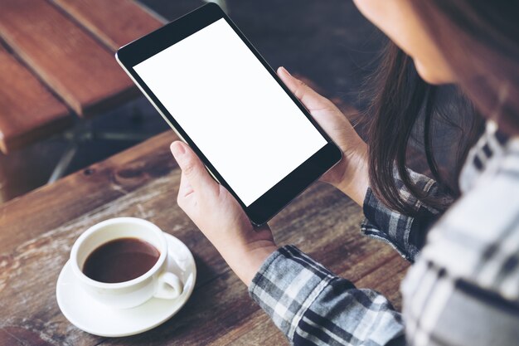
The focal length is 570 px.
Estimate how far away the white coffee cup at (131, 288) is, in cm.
69.1
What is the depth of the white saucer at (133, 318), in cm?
70.0
